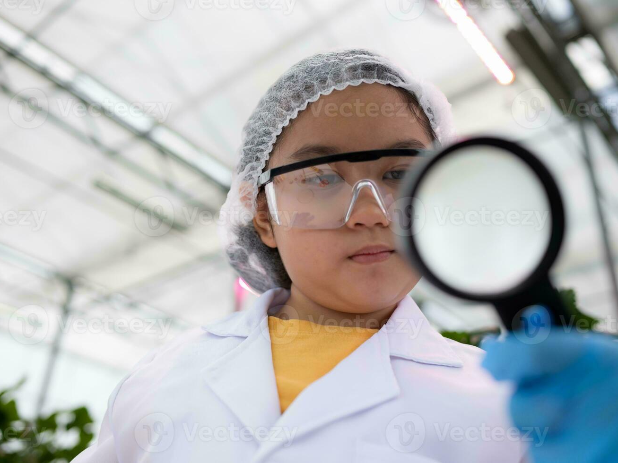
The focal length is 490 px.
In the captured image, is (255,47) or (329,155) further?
(255,47)

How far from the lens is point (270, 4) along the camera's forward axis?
4.64 m

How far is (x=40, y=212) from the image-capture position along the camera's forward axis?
27.4 feet

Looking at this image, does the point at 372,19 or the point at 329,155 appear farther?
the point at 372,19

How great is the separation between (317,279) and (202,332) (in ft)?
1.22

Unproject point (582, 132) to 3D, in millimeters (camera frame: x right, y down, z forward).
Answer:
(2527, -916, 4536)

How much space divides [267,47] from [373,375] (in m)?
4.69

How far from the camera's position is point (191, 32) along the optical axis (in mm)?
4962

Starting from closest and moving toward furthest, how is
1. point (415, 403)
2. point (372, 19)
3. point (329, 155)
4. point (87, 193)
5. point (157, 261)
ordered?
1. point (415, 403)
2. point (329, 155)
3. point (372, 19)
4. point (87, 193)
5. point (157, 261)

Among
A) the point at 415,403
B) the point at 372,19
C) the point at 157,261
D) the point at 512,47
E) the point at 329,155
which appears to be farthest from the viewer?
the point at 157,261

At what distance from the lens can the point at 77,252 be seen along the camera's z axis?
9.70 meters

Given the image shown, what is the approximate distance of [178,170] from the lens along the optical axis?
23.6 ft

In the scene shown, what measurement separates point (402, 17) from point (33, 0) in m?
3.73

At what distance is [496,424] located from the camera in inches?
33.0

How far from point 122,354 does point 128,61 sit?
37.9 feet

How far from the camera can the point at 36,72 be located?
577cm

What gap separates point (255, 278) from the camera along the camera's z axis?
1.62 metres

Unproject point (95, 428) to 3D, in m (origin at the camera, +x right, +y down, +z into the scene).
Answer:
(-1.66, 1.53, 3.85)

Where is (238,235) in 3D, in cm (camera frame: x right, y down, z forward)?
(-22, 1, 153)

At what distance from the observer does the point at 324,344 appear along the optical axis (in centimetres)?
110

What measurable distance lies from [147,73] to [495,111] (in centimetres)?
402

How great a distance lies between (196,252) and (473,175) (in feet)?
30.0

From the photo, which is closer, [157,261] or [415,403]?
[415,403]
